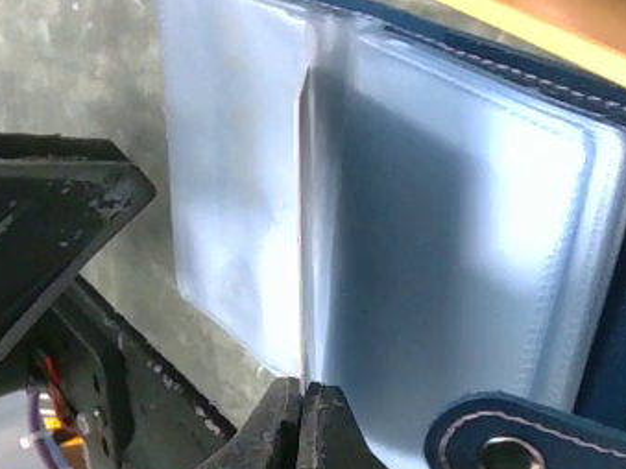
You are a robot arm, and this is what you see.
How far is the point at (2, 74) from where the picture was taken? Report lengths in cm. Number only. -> 36.7
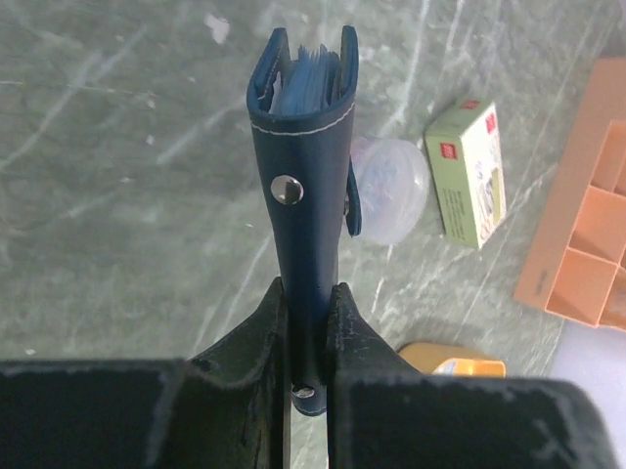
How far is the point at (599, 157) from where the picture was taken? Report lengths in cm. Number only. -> 49.1
